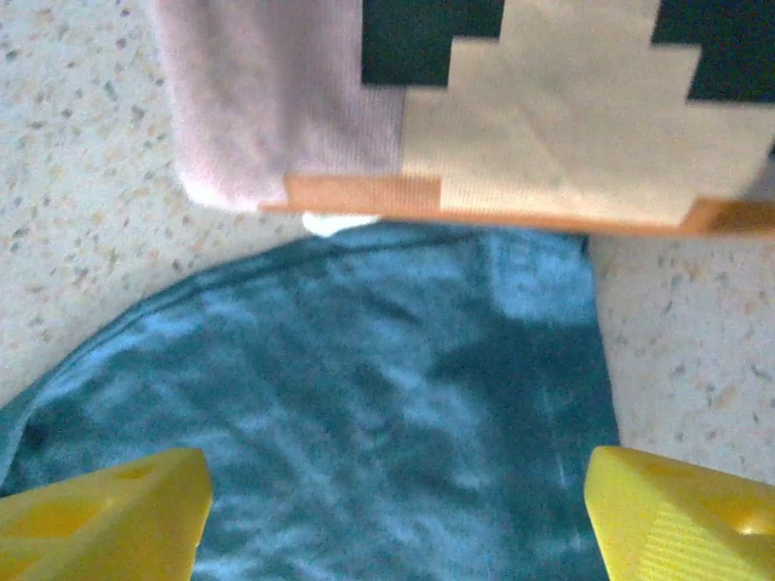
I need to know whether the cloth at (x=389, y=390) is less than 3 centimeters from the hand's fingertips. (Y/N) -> N.
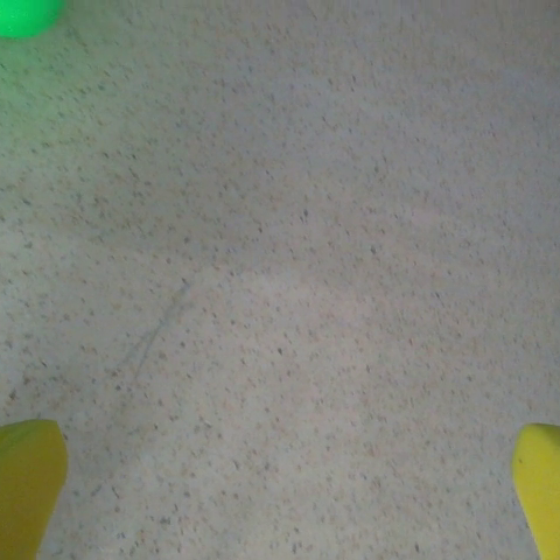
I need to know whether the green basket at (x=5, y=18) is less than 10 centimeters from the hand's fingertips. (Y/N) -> N.
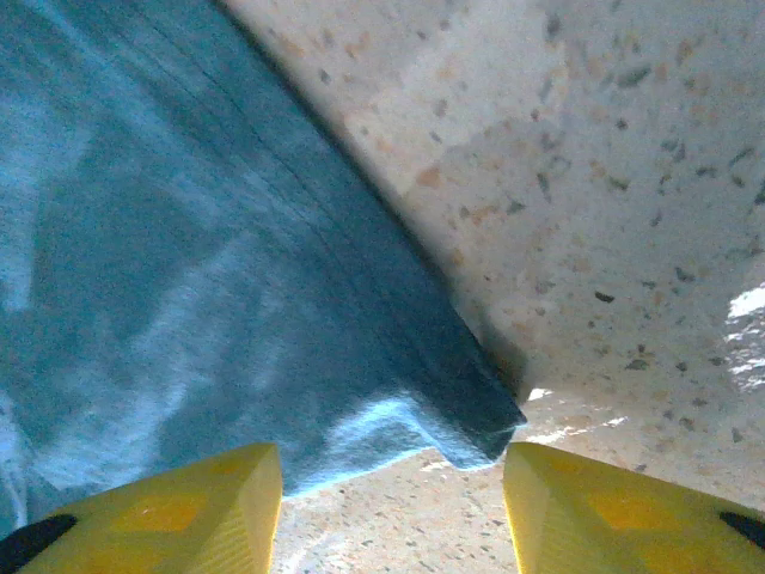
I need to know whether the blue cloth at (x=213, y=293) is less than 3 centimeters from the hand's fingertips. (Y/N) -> N.
